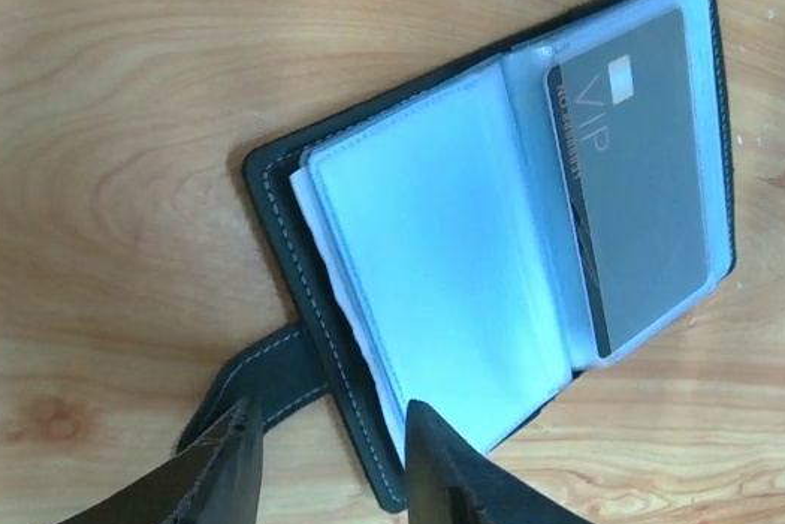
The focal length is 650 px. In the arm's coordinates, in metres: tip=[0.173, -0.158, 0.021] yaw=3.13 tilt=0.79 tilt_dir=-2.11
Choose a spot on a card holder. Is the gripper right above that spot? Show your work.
Card holder: at (420, 330)
Where the gripper would land: (303, 391)
Gap right in the image ≈ 0.027 m
Gap up in the image ≈ 0.016 m
Image right, in the arm's axes = (cos(yaw), sin(yaw)) = (cos(3.13), sin(3.13)) = (-1.000, 0.012)
Image up, in the arm's axes = (-sin(yaw), cos(yaw)) = (-0.012, -1.000)
Move = gap right × image right + gap up × image up = 0.027 × (-1.000, 0.012) + 0.016 × (-0.012, -1.000) = (-0.027, -0.016) m
Target = tip + move = (0.173, -0.158) + (-0.027, -0.016) = (0.146, -0.174) m
Distance to move = √((-0.027)² + (-0.016)²) = 0.031 m
Lined up (within 0.02 m)? 0.031 ≥ 0.02, so no
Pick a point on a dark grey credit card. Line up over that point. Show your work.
Dark grey credit card: at (618, 89)
Where the gripper would land: (303, 391)
Gap right in the image ≈ 0.086 m
Gap up in the image ≈ 0.077 m
Image right, in the arm's axes = (cos(yaw), sin(yaw)) = (cos(3.13), sin(3.13)) = (-1.000, 0.012)
Image up, in the arm's axes = (-sin(yaw), cos(yaw)) = (-0.012, -1.000)
Move = gap right × image right + gap up × image up = 0.086 × (-1.000, 0.012) + 0.077 × (-0.012, -1.000) = (-0.087, -0.076) m
Target = tip + move = (0.173, -0.158) + (-0.087, -0.076) = (0.086, -0.234) m
Distance to move = √((-0.087)² + (-0.076)²) = 0.116 m
Already lined up (within 0.02 m)? 0.116 ≥ 0.02, so no
